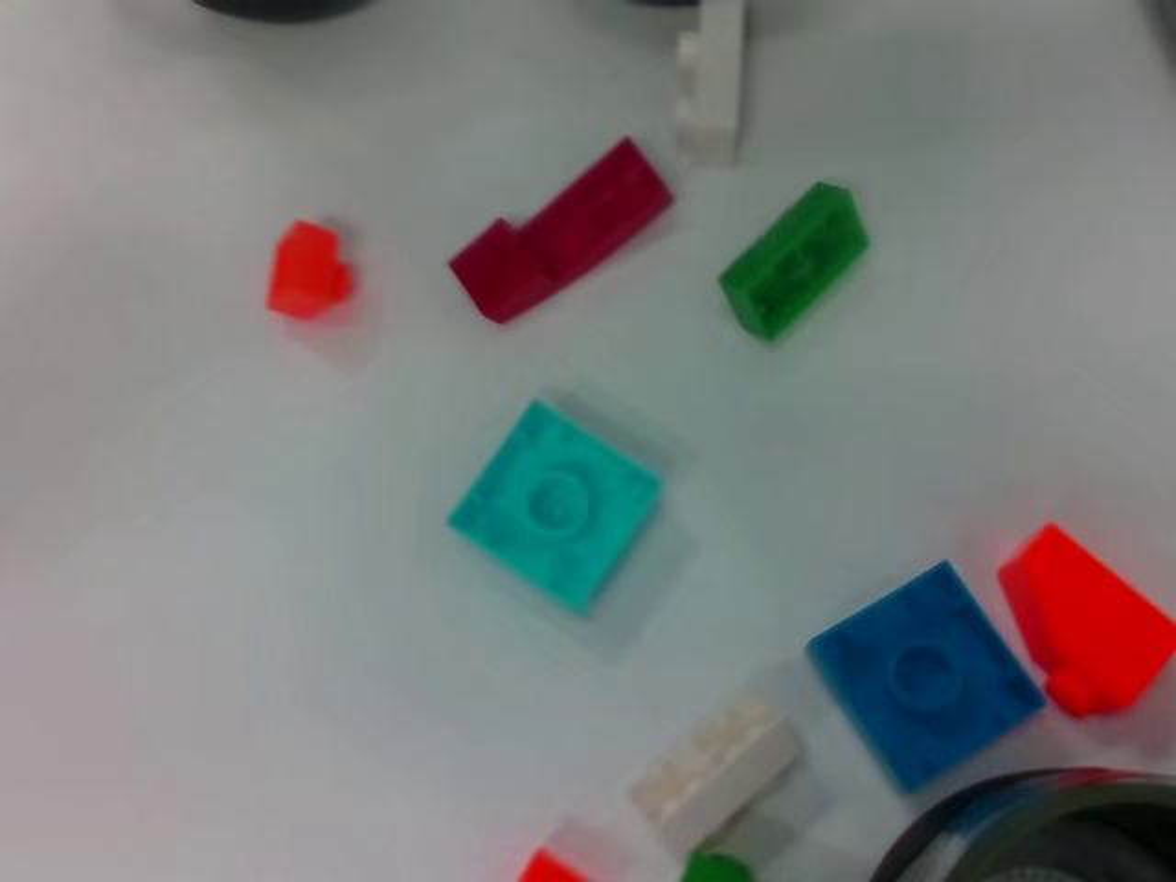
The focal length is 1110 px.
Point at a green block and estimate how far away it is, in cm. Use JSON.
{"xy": [811, 247], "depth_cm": 23.5}
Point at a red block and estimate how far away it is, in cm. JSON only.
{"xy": [1099, 642], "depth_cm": 20.8}
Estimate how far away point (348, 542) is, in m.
0.230
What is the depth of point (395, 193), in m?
0.253
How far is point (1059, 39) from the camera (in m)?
0.259
